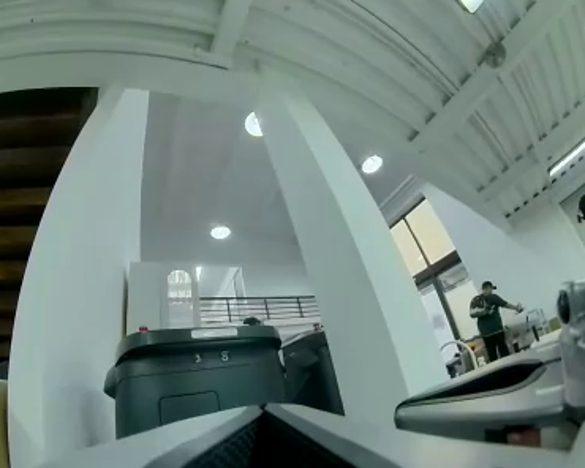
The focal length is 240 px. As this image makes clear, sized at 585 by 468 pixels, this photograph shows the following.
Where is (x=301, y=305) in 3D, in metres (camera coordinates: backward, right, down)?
(-6.411, 0.272, 1.970)

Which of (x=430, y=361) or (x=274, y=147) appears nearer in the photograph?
(x=430, y=361)

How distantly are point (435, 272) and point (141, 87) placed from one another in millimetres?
6454

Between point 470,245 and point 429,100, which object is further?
point 470,245

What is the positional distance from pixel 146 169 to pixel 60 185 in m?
4.412

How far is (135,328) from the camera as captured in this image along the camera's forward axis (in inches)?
50.09

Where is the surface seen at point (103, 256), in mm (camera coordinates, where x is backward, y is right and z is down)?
(-911, -874, 68)

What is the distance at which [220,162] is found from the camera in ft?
15.632

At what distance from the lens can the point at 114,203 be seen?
3.723 feet

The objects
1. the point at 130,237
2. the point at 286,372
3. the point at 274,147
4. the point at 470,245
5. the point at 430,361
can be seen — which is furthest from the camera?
the point at 470,245

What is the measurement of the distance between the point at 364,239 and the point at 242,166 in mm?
4682

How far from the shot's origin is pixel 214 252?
244.29 inches

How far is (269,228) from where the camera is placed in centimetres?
647.0

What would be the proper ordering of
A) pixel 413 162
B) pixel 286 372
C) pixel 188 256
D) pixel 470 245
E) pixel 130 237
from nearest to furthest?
pixel 286 372 < pixel 130 237 < pixel 413 162 < pixel 470 245 < pixel 188 256

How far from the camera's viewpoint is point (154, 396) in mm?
439

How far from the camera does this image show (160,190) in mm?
4671

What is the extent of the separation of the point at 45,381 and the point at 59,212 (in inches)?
19.03

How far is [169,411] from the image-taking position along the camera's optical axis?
0.430m

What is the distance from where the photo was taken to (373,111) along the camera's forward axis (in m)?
1.966

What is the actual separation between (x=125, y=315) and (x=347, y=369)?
1.628 meters

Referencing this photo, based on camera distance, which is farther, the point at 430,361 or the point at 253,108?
the point at 253,108

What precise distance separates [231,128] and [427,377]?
473.6 centimetres

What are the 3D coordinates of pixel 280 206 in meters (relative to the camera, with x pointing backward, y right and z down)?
(-6.010, -0.285, -0.688)
